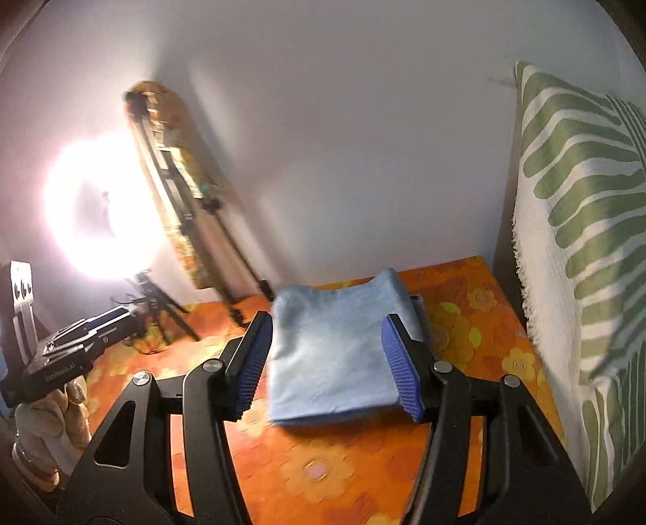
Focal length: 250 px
Assess if point [376, 312] is at a larger distance from the camera than point [371, 249]. Yes or no?
no
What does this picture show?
A black two-fingered gripper reaches toward a folded blue cloth on an orange floral surface, with a lit ring light and a striped pillow nearby.
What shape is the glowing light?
It is shaped like a ring.
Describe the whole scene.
A folded light blue cloth lies on an orange surface with a flower pattern, in front of a plain pale wall. A bright light on a small tripod and a long item with gold patterning leaning on the wall are on the left, and a green and white striped pillow is on the right. The black fingers of a gripper with blue pads come in from the bottom, and another black mechanical part is at the left edge.
How far does the camera sit from point [410, 111]?
32.4 cm
